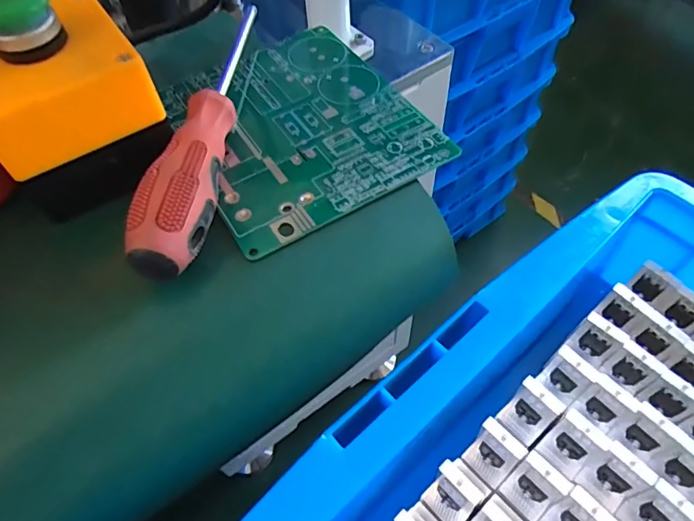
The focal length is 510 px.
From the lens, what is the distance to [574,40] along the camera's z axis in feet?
5.646

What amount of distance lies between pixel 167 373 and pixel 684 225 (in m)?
0.316

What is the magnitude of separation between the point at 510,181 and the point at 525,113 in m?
0.216

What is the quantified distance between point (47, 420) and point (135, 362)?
0.134ft

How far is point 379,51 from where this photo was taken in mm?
482

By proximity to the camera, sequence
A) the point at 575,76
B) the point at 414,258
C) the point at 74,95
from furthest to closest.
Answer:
the point at 575,76 → the point at 414,258 → the point at 74,95

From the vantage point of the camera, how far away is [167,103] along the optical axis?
0.292 metres

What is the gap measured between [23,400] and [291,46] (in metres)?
0.244

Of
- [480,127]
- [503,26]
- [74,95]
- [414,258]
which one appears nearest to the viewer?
[74,95]

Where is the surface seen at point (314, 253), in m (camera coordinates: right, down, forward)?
(-0.015, -0.003, 0.235)

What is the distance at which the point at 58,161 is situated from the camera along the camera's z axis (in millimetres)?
223

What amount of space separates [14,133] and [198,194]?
7.5 cm

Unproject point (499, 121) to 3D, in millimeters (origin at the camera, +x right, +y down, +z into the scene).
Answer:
(298, -270, 999)

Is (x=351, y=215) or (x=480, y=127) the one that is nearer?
(x=351, y=215)

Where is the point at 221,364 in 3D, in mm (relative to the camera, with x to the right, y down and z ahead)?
(-55, 46, 226)

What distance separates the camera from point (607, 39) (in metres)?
1.670

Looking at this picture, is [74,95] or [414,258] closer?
[74,95]

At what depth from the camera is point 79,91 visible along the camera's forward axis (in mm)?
208

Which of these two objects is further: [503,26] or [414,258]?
[503,26]

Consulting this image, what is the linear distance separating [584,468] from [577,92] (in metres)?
1.835

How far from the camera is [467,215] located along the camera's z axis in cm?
118.8

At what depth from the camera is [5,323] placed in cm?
23.2

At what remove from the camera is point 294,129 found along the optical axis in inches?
10.86
